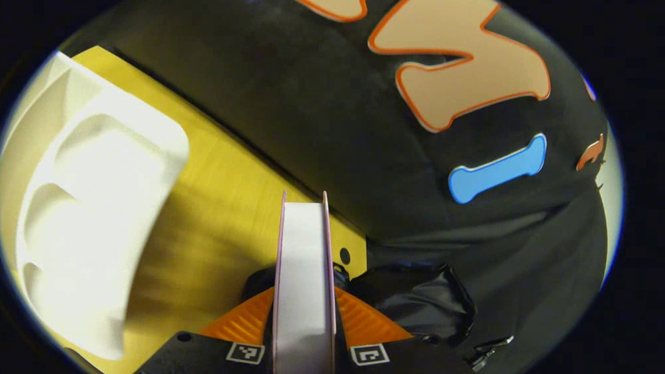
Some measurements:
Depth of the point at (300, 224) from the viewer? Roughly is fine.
About 14 centimetres
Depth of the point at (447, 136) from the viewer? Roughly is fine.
About 30 centimetres
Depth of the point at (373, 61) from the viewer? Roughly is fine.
About 21 centimetres
